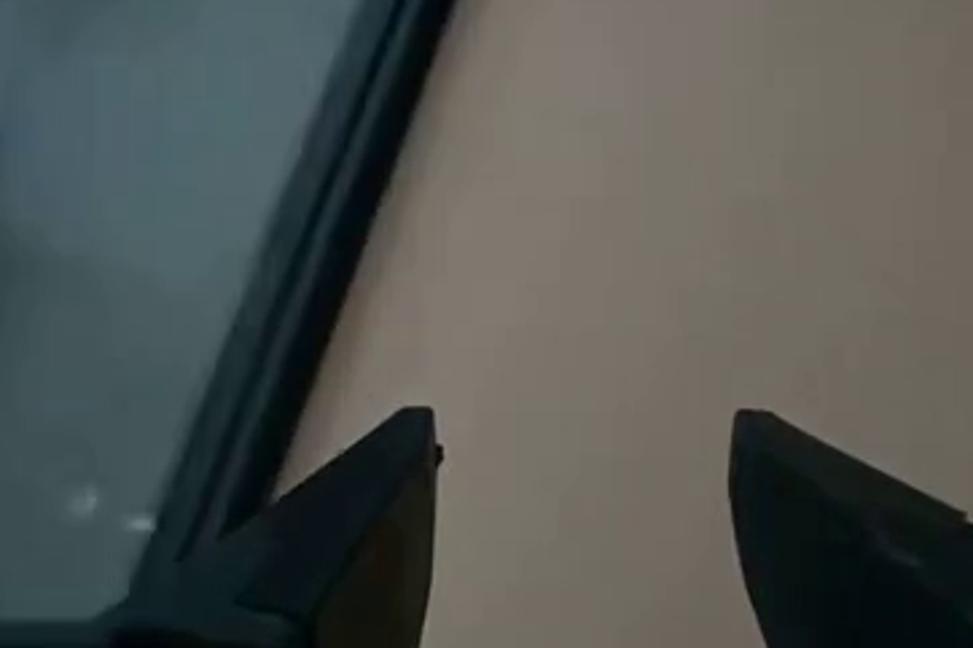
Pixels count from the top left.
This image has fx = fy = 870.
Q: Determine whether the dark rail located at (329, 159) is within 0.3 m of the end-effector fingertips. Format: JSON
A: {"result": true}
